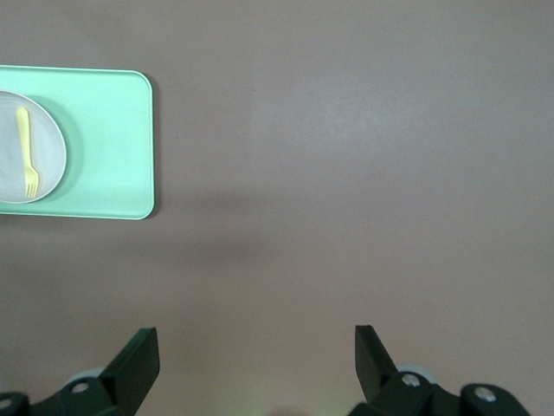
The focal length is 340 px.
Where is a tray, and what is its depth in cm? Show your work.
Position in the image: (100, 107)
Edge pixels: (77, 68), (77, 216)
Size in the image = 216 - 68 = 148 px
Real size ~ 26.7 cm
Depth = focal length * real size / size in the image = 340 * 26.7 / 148 = 61.3 cm
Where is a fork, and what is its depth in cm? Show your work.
Position in the image: (23, 123)
Edge pixels: (23, 106), (33, 197)
Size in the image = sqrt((33 - 23)**2 + (197 - 106)**2) = 92 px
Real size ~ 16.3 cm
Depth = focal length * real size / size in the image = 340 * 16.3 / 92 = 60.2 cm
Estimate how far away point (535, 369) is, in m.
0.66
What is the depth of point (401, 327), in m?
0.66
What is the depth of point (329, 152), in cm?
60.4
